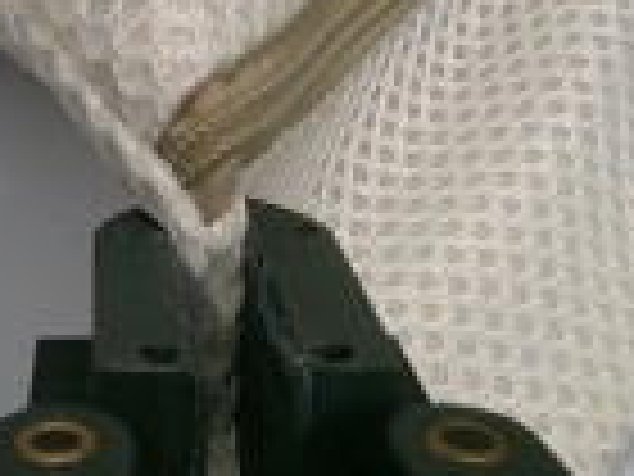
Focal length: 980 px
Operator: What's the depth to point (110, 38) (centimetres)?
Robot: Estimated at 10 cm.
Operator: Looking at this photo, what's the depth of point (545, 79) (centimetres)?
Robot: Maybe 16 cm.
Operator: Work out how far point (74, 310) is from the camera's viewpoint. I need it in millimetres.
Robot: It's 141 mm away.
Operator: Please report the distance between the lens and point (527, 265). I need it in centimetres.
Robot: Looks like 14 cm.
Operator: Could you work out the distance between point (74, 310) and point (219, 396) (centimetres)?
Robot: Estimated: 5 cm.
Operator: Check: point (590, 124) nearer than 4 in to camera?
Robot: no
